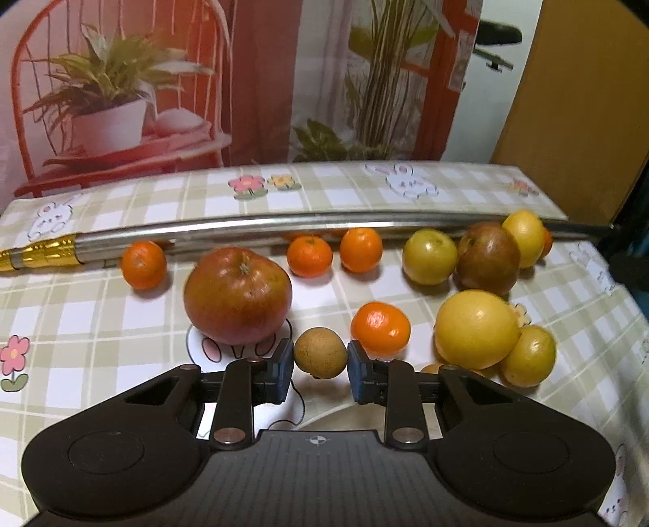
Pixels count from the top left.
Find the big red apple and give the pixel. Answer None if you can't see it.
(x=237, y=300)
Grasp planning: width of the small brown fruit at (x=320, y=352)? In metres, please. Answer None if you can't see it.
roughly 0.025m
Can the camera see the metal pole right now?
yes
